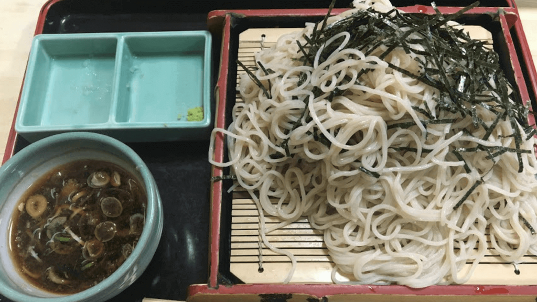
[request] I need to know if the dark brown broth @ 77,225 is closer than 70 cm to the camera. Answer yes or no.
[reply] Yes.
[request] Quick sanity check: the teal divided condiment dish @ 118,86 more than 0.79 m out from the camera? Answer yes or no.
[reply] No.
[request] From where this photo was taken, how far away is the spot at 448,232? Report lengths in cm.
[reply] About 28.9 cm.
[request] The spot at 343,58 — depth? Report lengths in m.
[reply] It's 0.281 m away.
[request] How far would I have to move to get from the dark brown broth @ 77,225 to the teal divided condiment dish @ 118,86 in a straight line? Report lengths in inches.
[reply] Roughly 4.1 in.
